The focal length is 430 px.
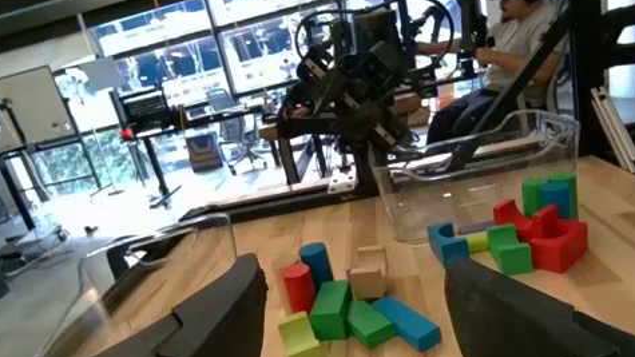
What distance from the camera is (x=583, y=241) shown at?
1.431ft

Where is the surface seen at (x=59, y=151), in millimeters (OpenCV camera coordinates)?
(-2493, -257, 4169)

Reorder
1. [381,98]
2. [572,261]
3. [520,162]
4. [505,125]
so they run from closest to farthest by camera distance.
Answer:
[572,261] → [520,162] → [381,98] → [505,125]

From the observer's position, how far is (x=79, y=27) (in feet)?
14.291

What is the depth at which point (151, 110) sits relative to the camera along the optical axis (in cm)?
414.2

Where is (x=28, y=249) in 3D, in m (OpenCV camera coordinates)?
(-2.592, 0.636, 3.813)

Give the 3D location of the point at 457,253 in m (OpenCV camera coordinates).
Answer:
(0.155, 0.083, 0.475)

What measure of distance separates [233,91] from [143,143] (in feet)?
3.310

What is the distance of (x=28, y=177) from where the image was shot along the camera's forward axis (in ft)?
13.737

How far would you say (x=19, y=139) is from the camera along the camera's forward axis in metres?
3.800

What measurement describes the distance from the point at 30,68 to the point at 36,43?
47.2 cm

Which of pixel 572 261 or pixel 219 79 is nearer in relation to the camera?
pixel 572 261

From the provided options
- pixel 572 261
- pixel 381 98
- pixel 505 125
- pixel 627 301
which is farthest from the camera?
pixel 505 125

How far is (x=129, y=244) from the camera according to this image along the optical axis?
734 mm

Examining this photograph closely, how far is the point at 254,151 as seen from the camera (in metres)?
4.231

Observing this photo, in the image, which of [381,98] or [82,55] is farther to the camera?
[82,55]

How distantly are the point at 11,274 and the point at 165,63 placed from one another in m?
2.350

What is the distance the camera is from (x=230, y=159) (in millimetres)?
4242

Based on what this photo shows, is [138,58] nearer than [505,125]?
No

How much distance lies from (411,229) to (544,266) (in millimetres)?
179

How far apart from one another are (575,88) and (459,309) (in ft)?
2.426

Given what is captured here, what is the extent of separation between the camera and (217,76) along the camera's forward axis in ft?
14.322

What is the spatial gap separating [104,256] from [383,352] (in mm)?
562
